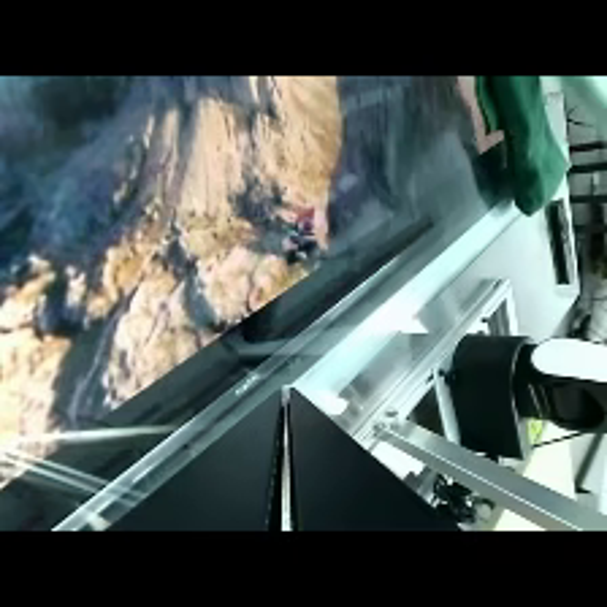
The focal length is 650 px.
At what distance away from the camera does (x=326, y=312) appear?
2.085ft

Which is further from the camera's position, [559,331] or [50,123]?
[559,331]

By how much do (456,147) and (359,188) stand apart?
8.84 inches

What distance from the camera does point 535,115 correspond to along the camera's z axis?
2.836ft

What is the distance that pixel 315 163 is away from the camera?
628mm

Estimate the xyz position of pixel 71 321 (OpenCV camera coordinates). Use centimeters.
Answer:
(-14.1, 0.5, 43.4)

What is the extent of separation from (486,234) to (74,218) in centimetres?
59.5

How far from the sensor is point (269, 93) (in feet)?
1.895

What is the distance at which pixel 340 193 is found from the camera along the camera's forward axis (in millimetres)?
657

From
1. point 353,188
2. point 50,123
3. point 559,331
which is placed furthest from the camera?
point 559,331

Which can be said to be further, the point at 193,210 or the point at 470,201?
the point at 470,201

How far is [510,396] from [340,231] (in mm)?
261

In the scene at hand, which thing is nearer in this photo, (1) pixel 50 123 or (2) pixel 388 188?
(1) pixel 50 123

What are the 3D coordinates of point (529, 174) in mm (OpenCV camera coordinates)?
(337, -190, 887)

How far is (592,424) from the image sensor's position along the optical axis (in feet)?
2.207

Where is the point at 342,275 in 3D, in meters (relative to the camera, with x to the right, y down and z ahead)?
(0.061, -0.040, 0.661)

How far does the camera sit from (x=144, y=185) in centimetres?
47.8

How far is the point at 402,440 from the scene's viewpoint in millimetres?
609

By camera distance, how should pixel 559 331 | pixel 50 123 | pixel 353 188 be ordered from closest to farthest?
pixel 50 123, pixel 353 188, pixel 559 331

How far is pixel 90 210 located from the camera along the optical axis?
0.443 meters

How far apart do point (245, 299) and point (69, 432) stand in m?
0.190

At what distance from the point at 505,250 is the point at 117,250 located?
2.130ft

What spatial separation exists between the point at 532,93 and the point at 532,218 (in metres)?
0.227
